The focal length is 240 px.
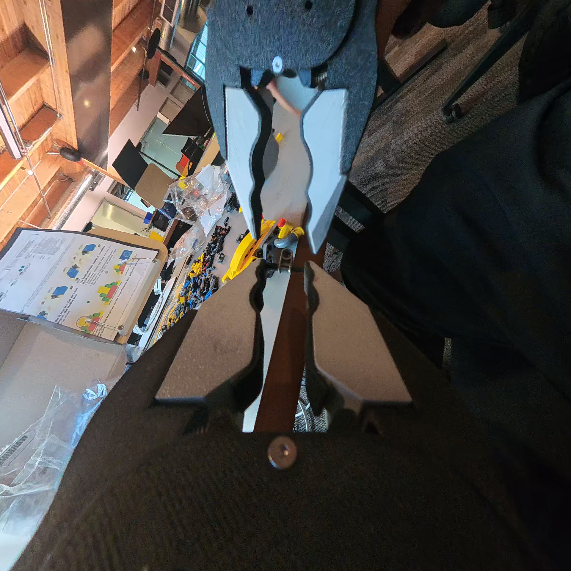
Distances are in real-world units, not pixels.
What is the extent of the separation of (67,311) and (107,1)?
200.99 inches

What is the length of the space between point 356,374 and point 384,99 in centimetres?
188.8

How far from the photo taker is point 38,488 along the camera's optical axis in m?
0.275

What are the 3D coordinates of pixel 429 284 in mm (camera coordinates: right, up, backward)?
(146, 1, -243)

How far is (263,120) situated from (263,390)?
0.563ft

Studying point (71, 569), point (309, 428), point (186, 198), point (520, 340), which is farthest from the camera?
point (309, 428)

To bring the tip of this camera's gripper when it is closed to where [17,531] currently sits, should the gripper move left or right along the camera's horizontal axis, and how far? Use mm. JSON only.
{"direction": "left", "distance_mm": 289}

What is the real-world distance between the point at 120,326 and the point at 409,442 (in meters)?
0.669

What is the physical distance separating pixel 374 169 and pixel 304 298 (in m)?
1.352

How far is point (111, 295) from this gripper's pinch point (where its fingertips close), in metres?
0.639

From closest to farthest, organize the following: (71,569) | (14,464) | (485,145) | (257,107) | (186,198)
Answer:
(71,569) → (257,107) → (485,145) → (14,464) → (186,198)

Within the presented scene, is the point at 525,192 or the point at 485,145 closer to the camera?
the point at 525,192

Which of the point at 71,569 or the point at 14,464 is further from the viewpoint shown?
the point at 14,464

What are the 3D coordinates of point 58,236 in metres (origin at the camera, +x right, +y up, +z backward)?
(-0.639, 0.137, -0.674)

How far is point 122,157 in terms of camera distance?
1745mm

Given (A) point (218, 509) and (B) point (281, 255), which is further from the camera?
(B) point (281, 255)

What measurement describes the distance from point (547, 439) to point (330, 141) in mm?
292

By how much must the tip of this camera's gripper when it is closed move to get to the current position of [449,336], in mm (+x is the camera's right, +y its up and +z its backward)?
(184, -72, -115)

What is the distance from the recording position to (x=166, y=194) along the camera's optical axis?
2.065 metres

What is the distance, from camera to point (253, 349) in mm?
78

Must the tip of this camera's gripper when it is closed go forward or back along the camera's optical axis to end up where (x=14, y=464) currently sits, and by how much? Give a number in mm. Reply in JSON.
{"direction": "forward", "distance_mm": 140}

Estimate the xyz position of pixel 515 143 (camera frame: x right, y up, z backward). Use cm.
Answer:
(16.7, 10.3, -17.4)

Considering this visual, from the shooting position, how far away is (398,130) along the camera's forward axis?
126.5 cm

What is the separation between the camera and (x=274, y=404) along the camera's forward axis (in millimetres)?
161

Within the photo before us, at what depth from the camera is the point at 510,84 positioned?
864 mm

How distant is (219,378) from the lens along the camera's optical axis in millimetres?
69

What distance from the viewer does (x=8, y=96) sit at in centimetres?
348.4
